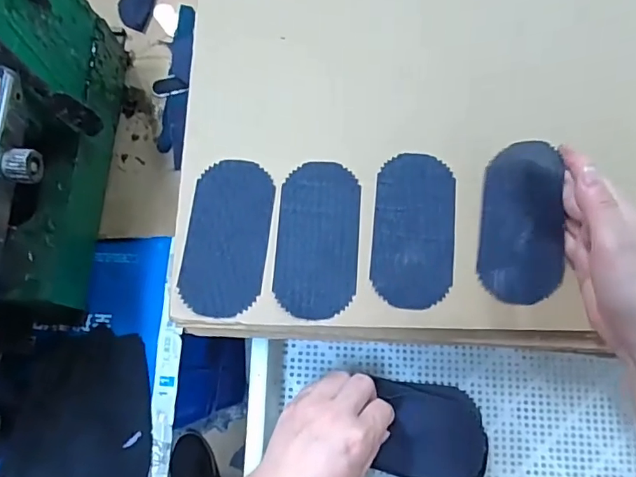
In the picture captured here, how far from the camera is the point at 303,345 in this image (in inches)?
18.30

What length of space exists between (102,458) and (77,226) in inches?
9.02

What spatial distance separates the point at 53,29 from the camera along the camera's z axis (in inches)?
17.20

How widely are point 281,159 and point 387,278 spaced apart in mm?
136

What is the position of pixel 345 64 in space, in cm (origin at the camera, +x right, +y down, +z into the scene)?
(2.6, -16.6, 47.5)

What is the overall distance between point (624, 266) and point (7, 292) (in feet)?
1.603

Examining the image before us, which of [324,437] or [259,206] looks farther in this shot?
[259,206]

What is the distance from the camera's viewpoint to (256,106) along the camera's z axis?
443 millimetres

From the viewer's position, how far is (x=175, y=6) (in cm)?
60.4

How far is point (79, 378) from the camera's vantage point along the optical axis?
49.7cm

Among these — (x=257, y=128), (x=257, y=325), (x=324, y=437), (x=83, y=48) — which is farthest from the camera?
(x=83, y=48)

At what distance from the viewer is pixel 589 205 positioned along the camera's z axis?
0.330m

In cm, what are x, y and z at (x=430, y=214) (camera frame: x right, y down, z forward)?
(9.4, -2.1, 41.9)

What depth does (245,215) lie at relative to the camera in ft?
1.366

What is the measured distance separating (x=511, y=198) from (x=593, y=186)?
86 mm

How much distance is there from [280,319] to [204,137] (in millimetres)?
170

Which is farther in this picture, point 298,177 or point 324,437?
point 298,177

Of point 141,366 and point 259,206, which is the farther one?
point 141,366

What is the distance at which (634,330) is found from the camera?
1.021ft

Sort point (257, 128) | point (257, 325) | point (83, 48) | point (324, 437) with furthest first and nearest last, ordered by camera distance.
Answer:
point (83, 48), point (257, 128), point (257, 325), point (324, 437)

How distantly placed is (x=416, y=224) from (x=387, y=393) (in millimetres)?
148

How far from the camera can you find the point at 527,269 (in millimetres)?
402

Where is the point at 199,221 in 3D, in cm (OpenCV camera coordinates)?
(-9.8, -1.5, 41.4)
